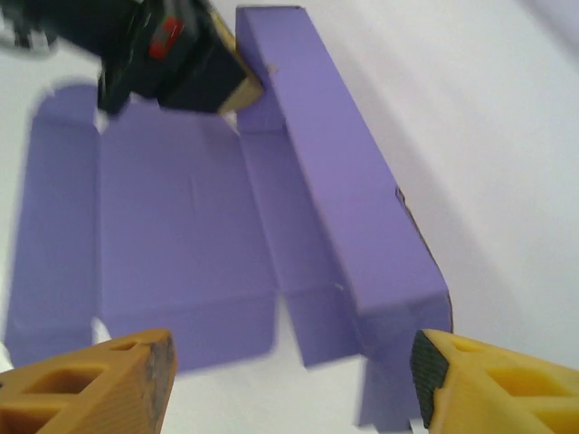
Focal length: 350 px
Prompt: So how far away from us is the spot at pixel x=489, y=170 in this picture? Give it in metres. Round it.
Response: 0.32 m

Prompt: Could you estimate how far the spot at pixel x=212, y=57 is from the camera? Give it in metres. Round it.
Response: 0.19 m

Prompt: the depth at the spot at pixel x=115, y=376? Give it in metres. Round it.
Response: 0.07 m

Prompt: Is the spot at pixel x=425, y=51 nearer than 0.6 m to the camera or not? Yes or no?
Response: yes

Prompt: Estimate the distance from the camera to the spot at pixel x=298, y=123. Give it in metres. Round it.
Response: 0.16 m

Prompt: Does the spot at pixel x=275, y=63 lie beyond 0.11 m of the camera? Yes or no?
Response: yes

